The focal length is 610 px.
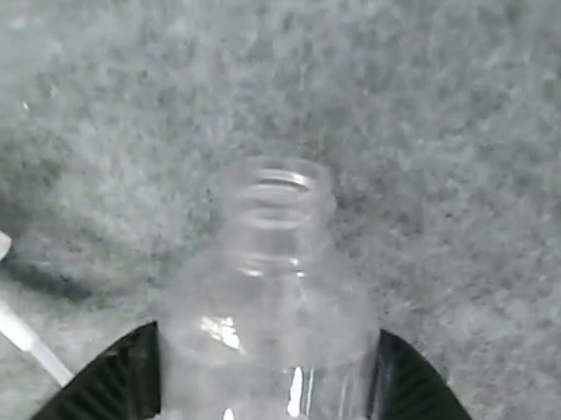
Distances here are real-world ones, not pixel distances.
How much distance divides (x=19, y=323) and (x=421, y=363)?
0.268ft

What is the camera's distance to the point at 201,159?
12.0 centimetres

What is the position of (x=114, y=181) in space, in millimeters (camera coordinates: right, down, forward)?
(-34, -6, 123)

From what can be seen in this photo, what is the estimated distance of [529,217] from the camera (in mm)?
125

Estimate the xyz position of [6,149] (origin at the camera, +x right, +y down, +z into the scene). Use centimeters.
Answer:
(-5.5, -1.2, 12.0)

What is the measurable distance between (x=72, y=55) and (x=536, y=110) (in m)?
0.085

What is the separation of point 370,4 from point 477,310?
7.1cm

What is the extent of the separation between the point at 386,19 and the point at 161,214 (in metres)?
0.058

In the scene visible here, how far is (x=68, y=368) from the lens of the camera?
5.81 inches

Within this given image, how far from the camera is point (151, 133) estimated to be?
118 mm

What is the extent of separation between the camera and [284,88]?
11.4 cm

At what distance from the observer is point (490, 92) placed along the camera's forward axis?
0.371 ft

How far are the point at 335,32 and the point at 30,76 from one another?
0.057 m

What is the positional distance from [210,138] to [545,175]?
0.065 m

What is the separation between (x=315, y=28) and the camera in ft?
0.358

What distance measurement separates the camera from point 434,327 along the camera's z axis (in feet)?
0.459

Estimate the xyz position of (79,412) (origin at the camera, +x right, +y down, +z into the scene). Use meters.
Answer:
(-0.034, 0.034, 0.099)

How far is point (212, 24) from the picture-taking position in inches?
4.26
